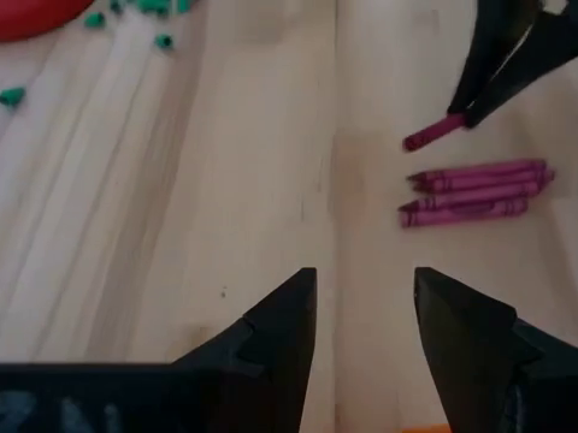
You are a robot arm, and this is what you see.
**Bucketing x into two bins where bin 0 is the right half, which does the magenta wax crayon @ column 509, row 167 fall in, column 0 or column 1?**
Column 0.

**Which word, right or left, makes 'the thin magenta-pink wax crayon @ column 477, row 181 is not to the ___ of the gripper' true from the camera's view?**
Left.

